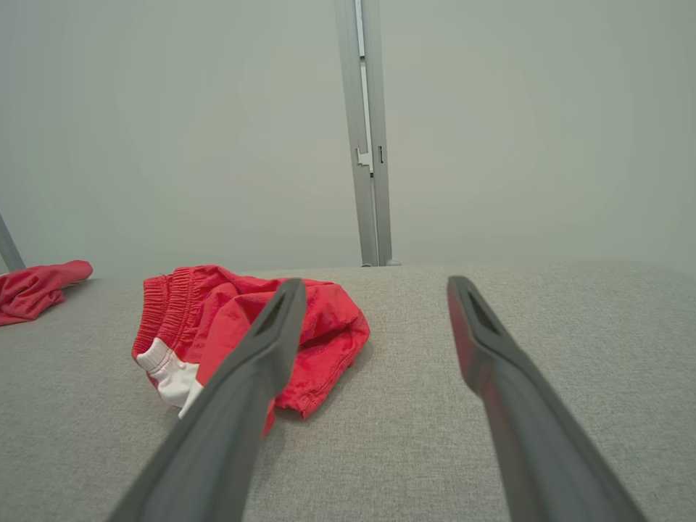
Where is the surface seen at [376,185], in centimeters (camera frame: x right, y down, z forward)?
(5.8, -15.4, 72.0)

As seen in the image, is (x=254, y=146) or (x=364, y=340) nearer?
(x=364, y=340)

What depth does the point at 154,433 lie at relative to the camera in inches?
10.46

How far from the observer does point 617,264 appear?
0.44 metres

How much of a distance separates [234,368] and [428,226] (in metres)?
0.69

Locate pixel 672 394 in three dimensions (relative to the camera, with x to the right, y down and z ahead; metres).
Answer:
(0.245, 0.101, 0.253)

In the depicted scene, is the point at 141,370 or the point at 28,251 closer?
the point at 141,370

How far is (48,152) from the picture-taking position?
2.608 feet

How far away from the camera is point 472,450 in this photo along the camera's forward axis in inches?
9.05

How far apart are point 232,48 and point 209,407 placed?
2.467 feet

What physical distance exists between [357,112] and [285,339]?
660 mm

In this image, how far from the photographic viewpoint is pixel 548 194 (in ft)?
2.21

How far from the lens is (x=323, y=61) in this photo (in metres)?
0.65

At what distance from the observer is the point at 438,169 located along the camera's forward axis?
691 mm

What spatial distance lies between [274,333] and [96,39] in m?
0.89

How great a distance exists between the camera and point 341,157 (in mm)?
708

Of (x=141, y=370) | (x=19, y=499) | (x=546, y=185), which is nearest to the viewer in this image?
(x=19, y=499)
